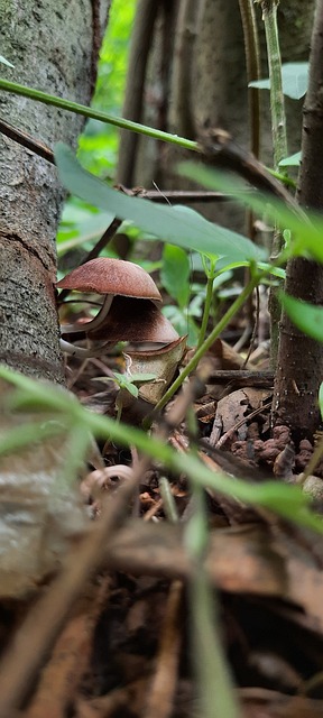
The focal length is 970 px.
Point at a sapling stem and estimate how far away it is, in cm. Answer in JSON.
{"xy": [205, 346], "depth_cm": 42.6}
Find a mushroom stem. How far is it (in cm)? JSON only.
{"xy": [93, 322], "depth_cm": 62.4}
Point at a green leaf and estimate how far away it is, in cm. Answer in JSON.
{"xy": [154, 214], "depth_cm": 40.7}
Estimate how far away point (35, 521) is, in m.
0.388
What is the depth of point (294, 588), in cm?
36.2
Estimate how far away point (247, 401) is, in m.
0.577
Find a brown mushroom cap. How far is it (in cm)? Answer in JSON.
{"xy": [111, 279], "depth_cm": 57.8}
